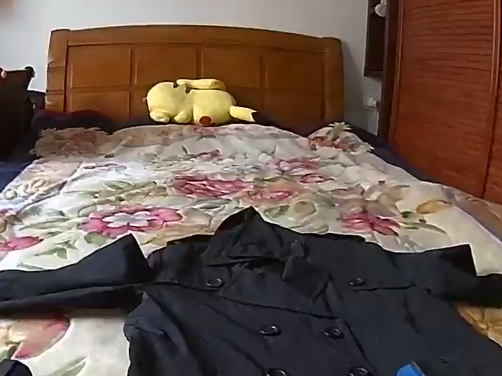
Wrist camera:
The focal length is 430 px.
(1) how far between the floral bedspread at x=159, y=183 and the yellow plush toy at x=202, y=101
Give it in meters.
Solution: 0.743 meters.
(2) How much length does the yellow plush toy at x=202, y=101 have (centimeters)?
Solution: 38.4 centimeters.
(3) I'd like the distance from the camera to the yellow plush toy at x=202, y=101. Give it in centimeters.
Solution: 176.6 centimeters.
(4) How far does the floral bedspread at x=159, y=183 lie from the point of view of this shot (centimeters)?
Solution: 117.5 centimeters.
